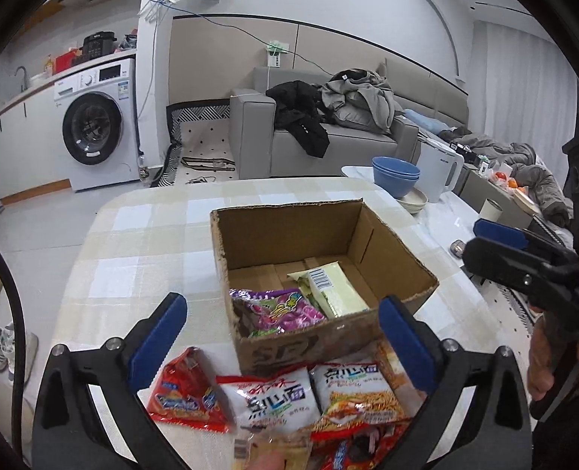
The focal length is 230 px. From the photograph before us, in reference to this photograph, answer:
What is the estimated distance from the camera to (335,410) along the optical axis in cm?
17.0

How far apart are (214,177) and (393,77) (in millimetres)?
2346

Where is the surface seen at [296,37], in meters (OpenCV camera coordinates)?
(0.080, -1.850, 1.548)

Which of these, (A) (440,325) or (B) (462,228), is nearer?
(A) (440,325)

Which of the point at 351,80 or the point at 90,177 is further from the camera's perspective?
the point at 351,80

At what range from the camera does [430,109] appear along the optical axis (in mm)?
2408

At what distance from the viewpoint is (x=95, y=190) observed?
141.5cm

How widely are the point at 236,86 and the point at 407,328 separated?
225.0 centimetres

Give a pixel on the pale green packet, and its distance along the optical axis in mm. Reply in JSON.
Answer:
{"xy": [334, 290], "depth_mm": 311}

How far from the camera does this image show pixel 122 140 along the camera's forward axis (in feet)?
4.212

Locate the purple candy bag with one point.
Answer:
(281,312)

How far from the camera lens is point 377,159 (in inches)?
34.07

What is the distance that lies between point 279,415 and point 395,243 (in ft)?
0.874

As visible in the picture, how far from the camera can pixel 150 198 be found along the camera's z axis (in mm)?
510

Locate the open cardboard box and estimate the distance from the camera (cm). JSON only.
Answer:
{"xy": [314, 341], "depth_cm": 19.6}

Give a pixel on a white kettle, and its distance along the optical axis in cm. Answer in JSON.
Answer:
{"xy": [436, 174], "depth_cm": 87.1}

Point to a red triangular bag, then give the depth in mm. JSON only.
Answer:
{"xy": [184, 394], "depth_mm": 170}

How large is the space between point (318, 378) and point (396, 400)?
0.315 feet

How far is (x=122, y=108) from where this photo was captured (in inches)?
44.28

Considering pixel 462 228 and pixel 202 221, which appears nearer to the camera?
pixel 202 221

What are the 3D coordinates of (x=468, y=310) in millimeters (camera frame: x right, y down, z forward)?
(380, 162, 354)

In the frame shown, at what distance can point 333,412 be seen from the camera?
16.8cm
